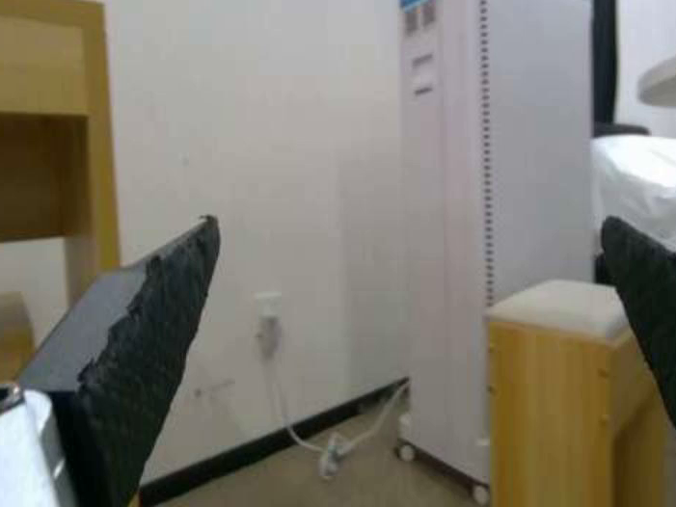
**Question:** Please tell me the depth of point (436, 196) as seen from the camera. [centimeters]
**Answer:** Looks like 119.8cm.

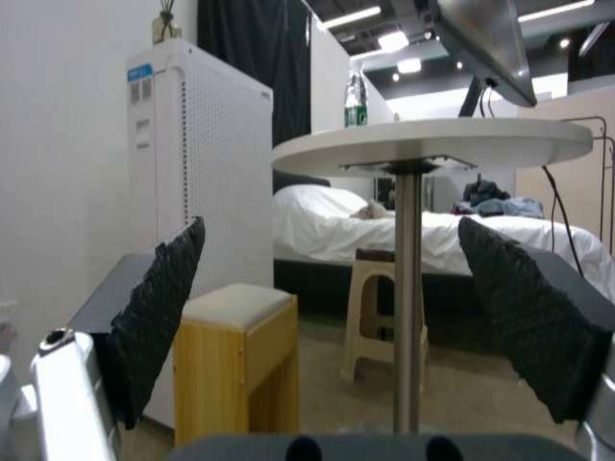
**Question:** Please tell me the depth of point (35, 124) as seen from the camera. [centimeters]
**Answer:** Looks like 118.3cm.

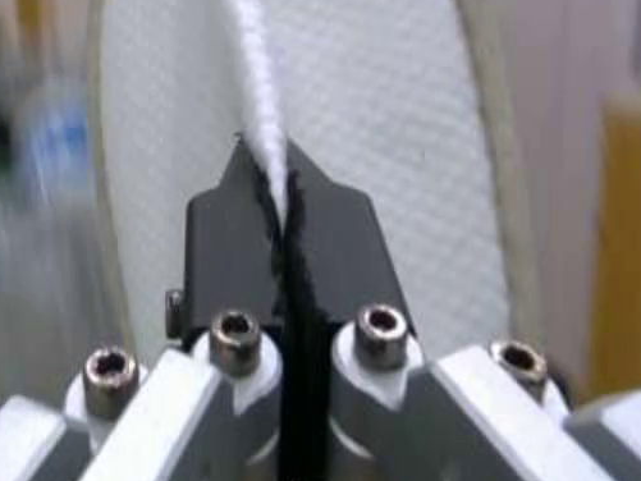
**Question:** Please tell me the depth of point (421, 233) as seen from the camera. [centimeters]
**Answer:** Looks like 15.9cm.

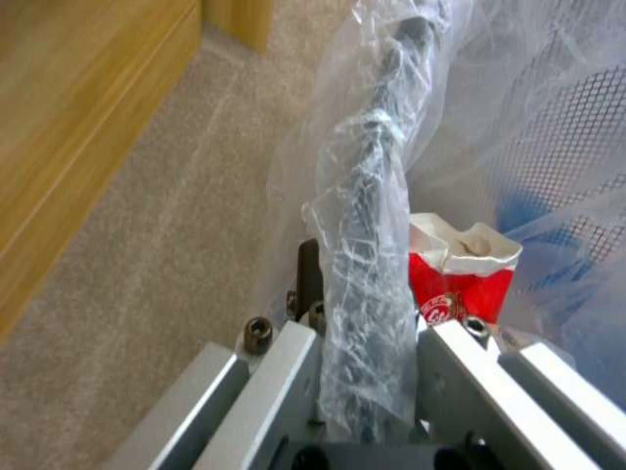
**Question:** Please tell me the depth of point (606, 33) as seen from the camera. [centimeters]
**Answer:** Looks like 14.4cm.

